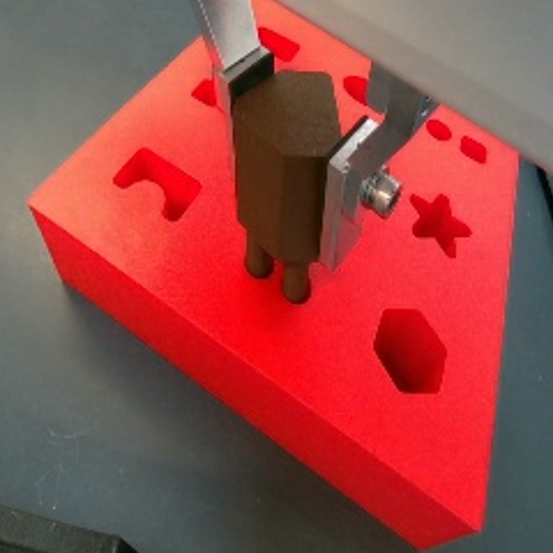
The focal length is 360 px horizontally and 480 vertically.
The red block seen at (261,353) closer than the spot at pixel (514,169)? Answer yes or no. yes
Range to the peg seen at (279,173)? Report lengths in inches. 5 inches
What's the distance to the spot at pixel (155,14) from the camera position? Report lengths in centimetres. 35 centimetres
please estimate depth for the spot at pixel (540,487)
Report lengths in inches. 8 inches
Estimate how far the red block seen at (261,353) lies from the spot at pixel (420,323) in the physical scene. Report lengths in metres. 0.08 metres
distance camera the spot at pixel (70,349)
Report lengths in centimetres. 19 centimetres
